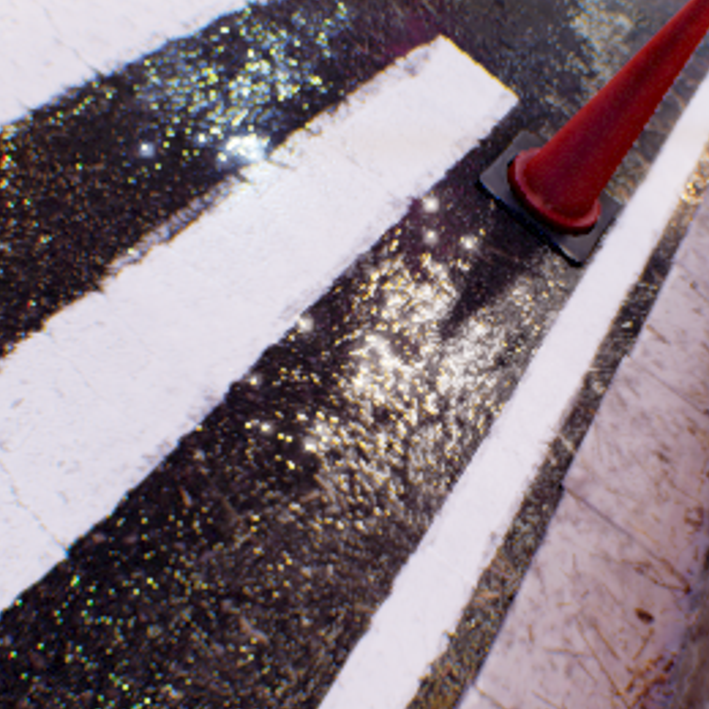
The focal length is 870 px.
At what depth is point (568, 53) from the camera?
3.22 m

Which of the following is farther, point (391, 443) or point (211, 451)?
point (391, 443)

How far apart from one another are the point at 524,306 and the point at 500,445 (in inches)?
18.7

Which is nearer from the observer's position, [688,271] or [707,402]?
[707,402]

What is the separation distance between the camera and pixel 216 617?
1.54 meters

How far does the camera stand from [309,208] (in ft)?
7.20

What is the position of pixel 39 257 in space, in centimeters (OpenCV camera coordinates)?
(-60, -19, 181)

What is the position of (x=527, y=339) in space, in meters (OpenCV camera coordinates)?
(0.47, -0.04, 2.25)

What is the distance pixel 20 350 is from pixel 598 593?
1268 millimetres

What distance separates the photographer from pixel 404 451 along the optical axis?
6.21 ft

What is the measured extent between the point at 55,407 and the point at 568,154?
1526 mm

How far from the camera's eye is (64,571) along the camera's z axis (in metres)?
1.50

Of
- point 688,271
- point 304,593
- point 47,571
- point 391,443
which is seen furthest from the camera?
point 688,271

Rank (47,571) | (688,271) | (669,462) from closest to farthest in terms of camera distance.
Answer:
(47,571)
(669,462)
(688,271)

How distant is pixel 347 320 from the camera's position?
2039 mm

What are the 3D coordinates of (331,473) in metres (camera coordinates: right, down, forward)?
(-0.04, 0.24, 1.79)

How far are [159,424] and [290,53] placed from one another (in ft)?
4.22

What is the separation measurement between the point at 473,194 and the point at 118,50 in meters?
1.00

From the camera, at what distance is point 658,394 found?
7.59 feet

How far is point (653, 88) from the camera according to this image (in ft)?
7.28

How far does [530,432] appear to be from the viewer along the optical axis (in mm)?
2067

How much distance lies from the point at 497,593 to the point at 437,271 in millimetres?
856

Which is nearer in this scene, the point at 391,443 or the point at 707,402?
the point at 391,443
